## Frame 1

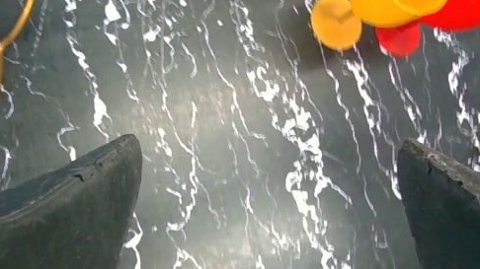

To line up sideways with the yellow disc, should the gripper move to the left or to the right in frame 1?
right
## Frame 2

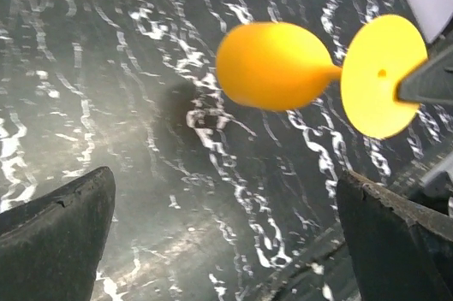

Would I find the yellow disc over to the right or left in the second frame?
right
